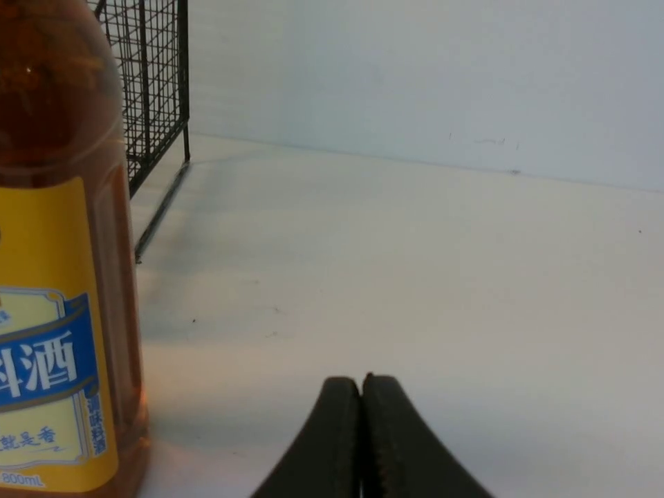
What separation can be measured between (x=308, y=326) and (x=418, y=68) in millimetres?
271

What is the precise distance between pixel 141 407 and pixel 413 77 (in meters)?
0.383

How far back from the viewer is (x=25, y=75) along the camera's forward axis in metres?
0.160

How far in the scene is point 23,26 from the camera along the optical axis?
159mm

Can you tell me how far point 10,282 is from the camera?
179 millimetres

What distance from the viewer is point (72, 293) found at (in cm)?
19.1

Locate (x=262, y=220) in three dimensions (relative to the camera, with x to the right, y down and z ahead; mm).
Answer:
(-53, -21, 475)

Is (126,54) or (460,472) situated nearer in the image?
(460,472)

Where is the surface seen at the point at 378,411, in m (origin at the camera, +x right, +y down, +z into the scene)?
(0.007, 0.025, 0.098)

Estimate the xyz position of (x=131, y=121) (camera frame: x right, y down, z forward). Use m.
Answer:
(-0.130, -0.083, 0.412)

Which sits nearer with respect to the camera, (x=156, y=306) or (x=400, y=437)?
(x=400, y=437)

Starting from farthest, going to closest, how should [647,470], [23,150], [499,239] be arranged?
[499,239]
[647,470]
[23,150]

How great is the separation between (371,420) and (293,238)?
366 millimetres

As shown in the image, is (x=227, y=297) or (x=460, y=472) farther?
(x=227, y=297)

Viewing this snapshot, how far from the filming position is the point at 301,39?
0.532 metres

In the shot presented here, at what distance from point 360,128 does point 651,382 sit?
1.061 ft

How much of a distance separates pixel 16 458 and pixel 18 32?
13.9 cm

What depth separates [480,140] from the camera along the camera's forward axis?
22.39 inches

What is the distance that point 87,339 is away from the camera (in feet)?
0.664

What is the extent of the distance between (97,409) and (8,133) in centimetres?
10.2

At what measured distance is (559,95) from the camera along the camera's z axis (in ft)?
1.768

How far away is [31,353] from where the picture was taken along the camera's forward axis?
19.2cm

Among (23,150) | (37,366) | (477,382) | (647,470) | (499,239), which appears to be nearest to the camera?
(23,150)
